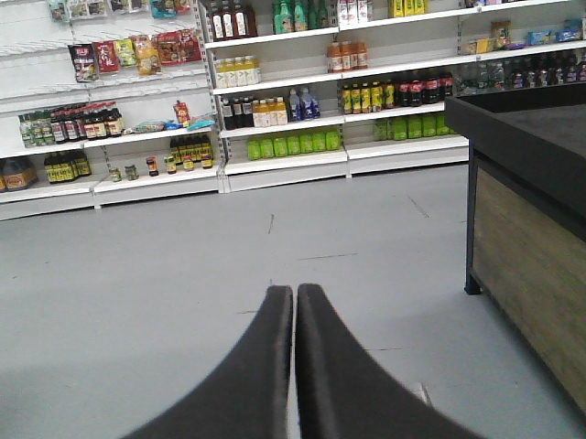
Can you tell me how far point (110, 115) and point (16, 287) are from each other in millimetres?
1437

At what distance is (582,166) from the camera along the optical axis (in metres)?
0.87

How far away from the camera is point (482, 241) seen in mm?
1575

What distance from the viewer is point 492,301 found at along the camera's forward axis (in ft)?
5.55

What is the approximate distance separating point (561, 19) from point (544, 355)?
2991 millimetres

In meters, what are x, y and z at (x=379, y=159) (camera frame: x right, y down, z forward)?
(0.628, -0.326, 3.234)

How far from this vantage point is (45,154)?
3511mm

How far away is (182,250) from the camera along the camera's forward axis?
2.44 meters

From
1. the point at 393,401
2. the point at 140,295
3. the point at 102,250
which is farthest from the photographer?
the point at 102,250

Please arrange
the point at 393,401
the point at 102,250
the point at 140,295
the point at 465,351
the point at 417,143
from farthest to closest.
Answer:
1. the point at 417,143
2. the point at 102,250
3. the point at 140,295
4. the point at 465,351
5. the point at 393,401

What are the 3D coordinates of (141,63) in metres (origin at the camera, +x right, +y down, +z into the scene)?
(-1.085, -1.029, 3.308)

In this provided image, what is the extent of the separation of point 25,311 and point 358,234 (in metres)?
1.60

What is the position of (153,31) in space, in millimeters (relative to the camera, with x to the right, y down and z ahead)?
(-990, -1250, 3282)

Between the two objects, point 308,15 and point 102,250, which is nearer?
point 102,250

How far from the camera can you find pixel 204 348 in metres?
1.63

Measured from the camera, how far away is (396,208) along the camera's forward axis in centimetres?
262.8

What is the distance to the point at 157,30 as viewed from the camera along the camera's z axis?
3281 millimetres

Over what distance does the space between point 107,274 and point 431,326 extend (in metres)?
1.57

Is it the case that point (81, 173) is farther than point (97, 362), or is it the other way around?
point (81, 173)

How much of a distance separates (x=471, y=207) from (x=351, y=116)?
1.75m

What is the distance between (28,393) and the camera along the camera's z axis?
1.52 meters

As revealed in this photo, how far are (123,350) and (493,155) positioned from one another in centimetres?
141.8

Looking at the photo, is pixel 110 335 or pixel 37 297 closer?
pixel 110 335
